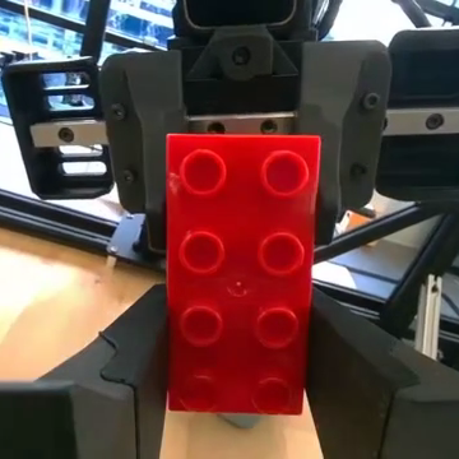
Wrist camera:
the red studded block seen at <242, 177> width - 3.1 cm.
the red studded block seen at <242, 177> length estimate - 6.1 cm.
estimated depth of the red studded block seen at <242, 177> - 8.7 cm.
